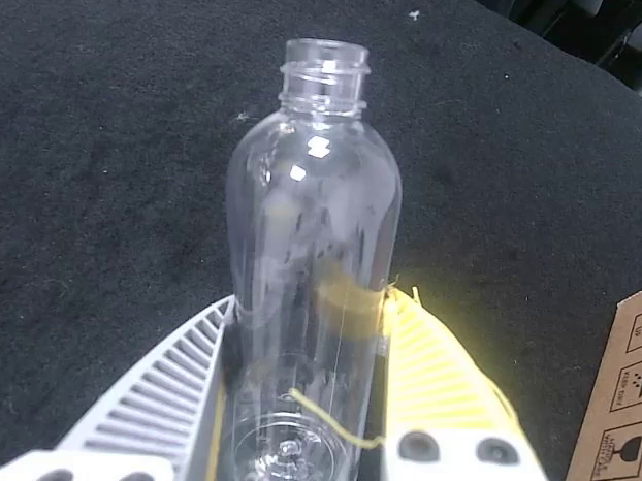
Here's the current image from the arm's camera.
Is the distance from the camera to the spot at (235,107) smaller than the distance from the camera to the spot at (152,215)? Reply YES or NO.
NO
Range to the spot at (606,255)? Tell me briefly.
Looks like 267 mm.
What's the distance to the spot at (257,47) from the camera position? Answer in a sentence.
The camera is 295 mm from the spot at (257,47).
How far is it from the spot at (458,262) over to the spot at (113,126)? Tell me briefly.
Best guess: 189 mm.
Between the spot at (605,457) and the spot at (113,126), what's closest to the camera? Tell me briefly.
the spot at (605,457)
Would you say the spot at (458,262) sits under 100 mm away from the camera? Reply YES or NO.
NO
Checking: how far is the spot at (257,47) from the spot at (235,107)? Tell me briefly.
About 58 mm, straight-line.
